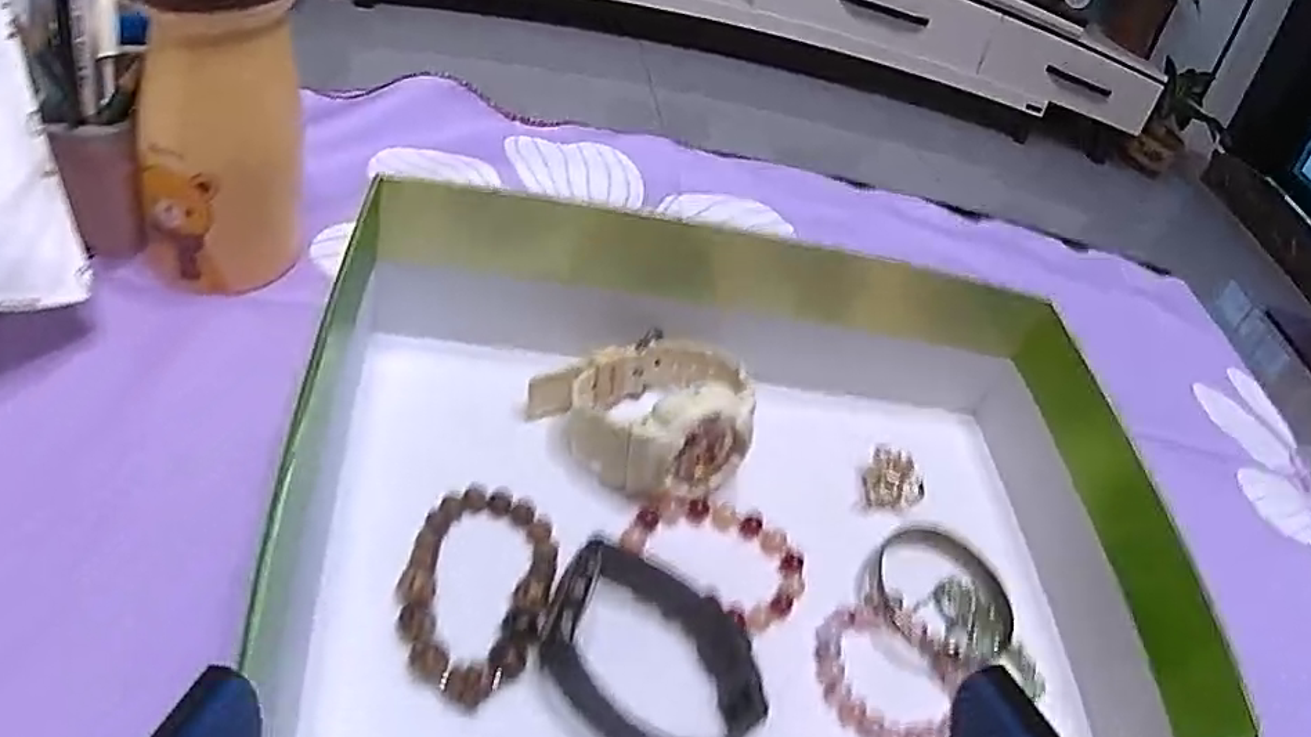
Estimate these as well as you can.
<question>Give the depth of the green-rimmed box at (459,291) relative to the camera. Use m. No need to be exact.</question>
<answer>about 0.31 metres</answer>
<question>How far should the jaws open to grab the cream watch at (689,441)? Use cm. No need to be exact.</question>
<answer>about 8 centimetres</answer>
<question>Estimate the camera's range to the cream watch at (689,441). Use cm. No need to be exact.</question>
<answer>about 28 centimetres</answer>
